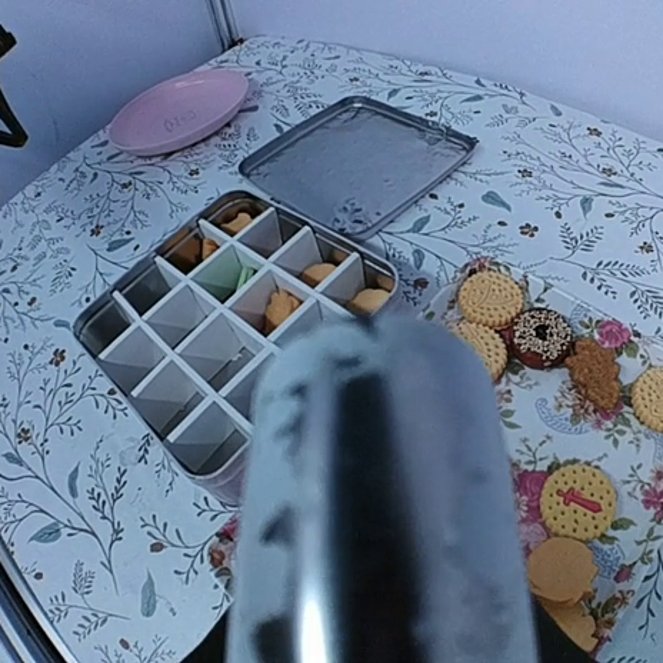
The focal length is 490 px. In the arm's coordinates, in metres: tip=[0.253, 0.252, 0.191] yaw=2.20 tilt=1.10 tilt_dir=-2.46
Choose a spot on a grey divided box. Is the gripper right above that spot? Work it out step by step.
Grey divided box: pixel (203, 342)
Where the gripper would land: (411, 609)
Offset right in the image: about -0.127 m
Offset up in the image: about 0.160 m
Image right, in the arm's axes = (cos(yaw), sin(yaw)) = (cos(2.20), sin(2.20)) = (-0.589, 0.808)
Image up, in the arm's axes = (-sin(yaw), cos(yaw)) = (-0.808, -0.589)
Move = offset right * image right + offset up * image up = -0.127 * (-0.589, 0.808) + 0.160 * (-0.808, -0.589) = (-0.054, -0.197) m
New position = tip + move = (0.253, 0.252) + (-0.054, -0.197) = (0.199, 0.055) m
Length of the move = sqrt((-0.054)^2 + (-0.197)^2) = 0.204 m
Lined up (within 0.02 m)? 0.204 >= 0.02, so no
